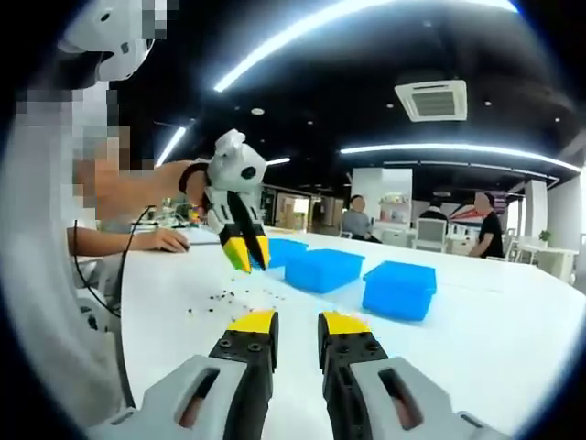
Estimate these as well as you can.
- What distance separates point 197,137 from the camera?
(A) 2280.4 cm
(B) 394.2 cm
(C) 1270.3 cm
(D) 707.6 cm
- (B)
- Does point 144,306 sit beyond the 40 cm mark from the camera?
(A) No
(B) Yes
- (A)
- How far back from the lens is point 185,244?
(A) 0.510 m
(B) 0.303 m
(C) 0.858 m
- (A)
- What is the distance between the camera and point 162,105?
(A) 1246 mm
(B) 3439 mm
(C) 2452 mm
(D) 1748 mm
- (C)
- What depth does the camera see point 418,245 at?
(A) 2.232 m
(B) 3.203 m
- (A)
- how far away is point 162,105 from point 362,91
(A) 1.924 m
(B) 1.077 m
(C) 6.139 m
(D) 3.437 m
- (D)
